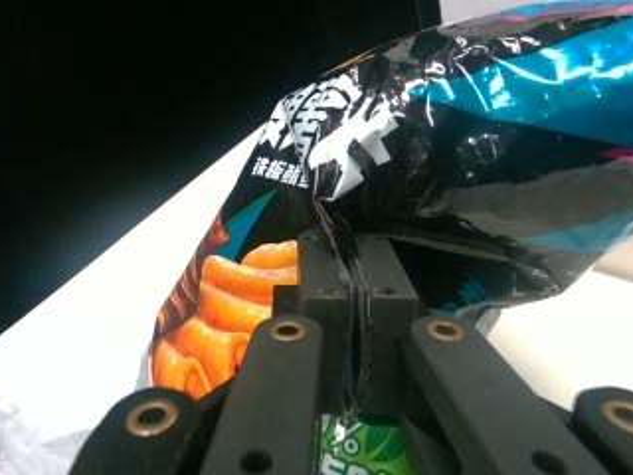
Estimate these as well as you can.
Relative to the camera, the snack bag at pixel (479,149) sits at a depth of 83 millimetres.
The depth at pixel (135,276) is 415 millimetres.
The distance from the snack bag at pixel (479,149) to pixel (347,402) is 55 millimetres.
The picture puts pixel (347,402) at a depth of 83 millimetres.
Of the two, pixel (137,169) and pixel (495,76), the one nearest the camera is pixel (495,76).
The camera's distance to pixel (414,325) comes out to 73 millimetres.
